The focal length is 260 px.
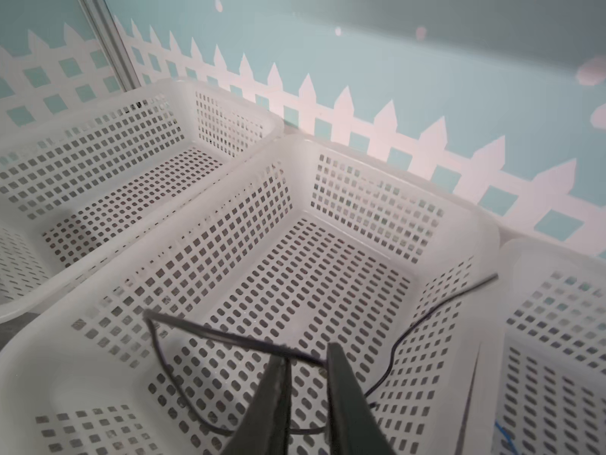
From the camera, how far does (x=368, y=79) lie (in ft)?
0.964

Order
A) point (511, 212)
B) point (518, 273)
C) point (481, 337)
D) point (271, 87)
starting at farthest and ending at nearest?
point (271, 87), point (511, 212), point (518, 273), point (481, 337)

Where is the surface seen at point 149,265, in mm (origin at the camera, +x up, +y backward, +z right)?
(-32, -233, -137)

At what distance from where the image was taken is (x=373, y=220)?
32.6 centimetres

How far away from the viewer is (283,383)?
8.0cm

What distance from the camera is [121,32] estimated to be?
0.539 meters

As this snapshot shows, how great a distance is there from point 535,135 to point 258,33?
35.0 cm

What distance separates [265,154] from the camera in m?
0.308

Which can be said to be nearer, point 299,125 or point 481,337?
point 481,337

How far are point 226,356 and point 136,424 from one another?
0.266 ft

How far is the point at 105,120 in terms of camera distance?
1.271 feet

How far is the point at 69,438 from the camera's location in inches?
6.70

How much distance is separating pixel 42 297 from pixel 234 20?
37.7 centimetres

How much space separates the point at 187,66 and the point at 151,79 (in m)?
0.166

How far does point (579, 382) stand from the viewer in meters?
0.250

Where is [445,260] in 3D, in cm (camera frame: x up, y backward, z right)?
(-3.3, -28.0, 15.8)

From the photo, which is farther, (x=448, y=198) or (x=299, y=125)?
(x=299, y=125)
